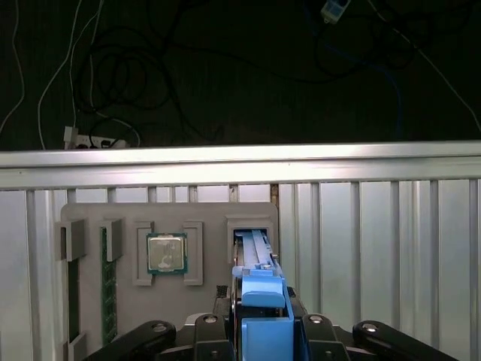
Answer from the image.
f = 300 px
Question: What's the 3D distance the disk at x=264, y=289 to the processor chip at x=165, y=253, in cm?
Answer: about 16 cm

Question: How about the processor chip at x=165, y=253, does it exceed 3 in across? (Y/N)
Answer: N

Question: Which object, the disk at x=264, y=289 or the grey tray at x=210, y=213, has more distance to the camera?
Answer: the grey tray

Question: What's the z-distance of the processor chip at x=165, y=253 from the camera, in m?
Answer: about 0.27 m

